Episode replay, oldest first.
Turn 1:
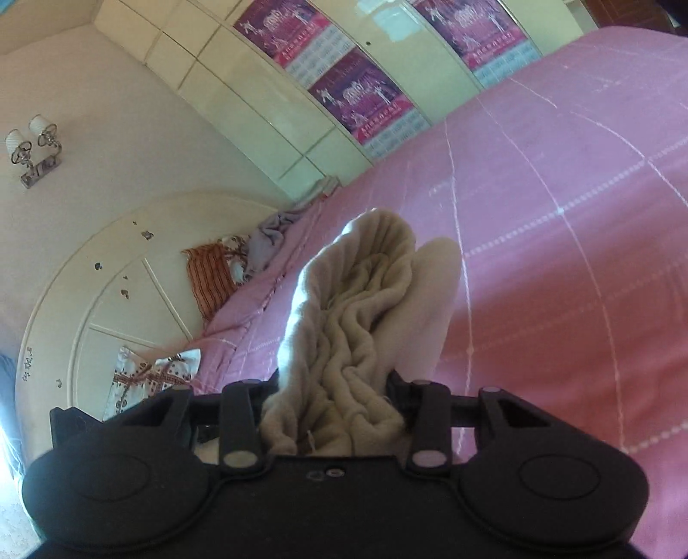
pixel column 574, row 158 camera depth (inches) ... 13.9
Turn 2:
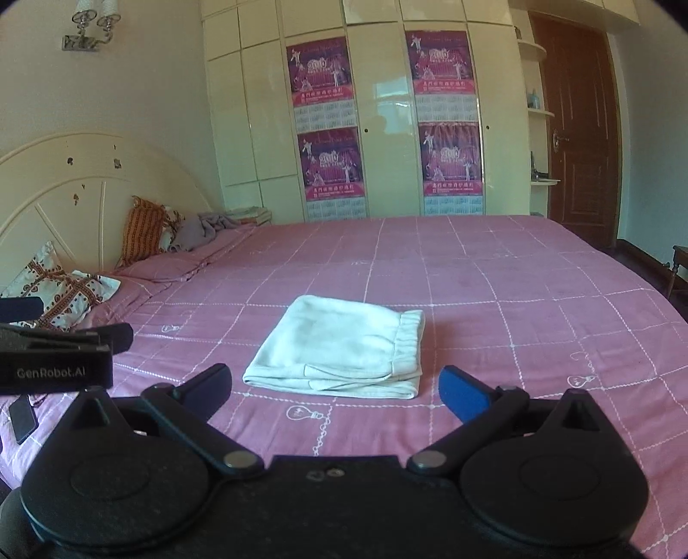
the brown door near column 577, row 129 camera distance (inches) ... 70.5
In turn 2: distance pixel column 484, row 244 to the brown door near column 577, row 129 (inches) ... 77.9
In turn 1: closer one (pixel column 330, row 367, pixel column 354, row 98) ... pixel column 330, row 367
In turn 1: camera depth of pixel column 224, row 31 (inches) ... 50.3
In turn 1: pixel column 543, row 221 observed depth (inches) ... 13.6
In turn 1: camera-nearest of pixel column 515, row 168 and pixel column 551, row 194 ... pixel column 551, row 194
